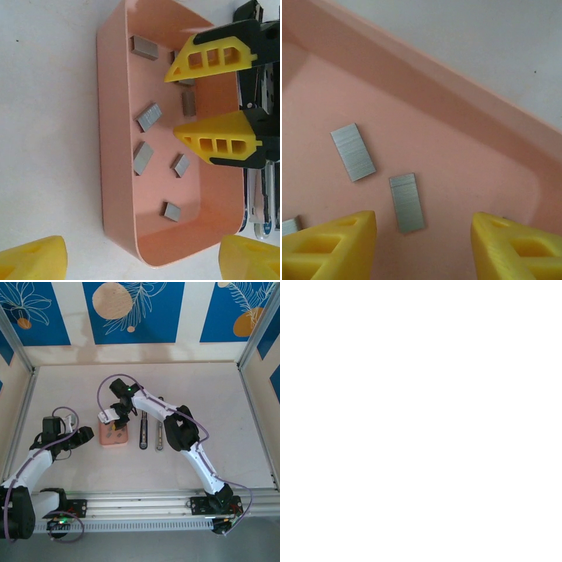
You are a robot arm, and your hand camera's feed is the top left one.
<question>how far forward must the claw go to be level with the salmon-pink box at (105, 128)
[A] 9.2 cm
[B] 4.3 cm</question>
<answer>[A] 9.2 cm</answer>
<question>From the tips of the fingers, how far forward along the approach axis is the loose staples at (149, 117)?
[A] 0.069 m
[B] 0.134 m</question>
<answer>[B] 0.134 m</answer>
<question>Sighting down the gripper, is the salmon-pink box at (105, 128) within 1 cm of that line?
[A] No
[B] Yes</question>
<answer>[A] No</answer>
